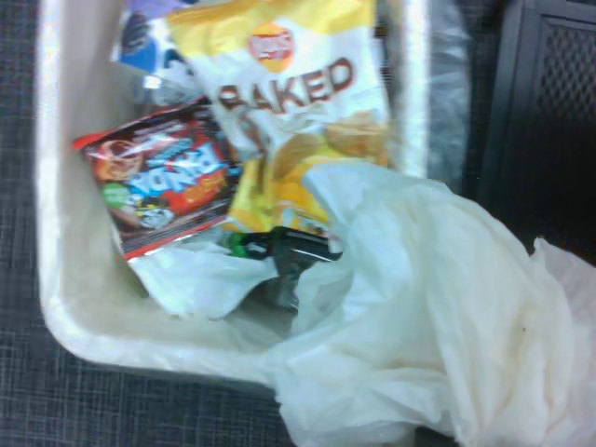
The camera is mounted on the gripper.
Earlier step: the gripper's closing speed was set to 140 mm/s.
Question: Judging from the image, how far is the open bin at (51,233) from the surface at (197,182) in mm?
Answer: About 96 mm

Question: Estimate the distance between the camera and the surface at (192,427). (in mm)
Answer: About 428 mm

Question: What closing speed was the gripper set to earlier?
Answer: The gripper's closing speed was set to 140 mm/s.

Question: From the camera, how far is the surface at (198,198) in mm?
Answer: About 380 mm

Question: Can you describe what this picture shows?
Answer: A white bin holding snack packets, including a yellow and white Baked chips bag, sits on a dark surface with crumpled pale plastic or paper in front of it.

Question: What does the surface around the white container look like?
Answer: Dark grey, fabric-like texture

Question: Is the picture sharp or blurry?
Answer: Somewhat blurry

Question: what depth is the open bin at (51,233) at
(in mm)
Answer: About 352 mm

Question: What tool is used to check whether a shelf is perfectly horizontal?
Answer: A spirit level

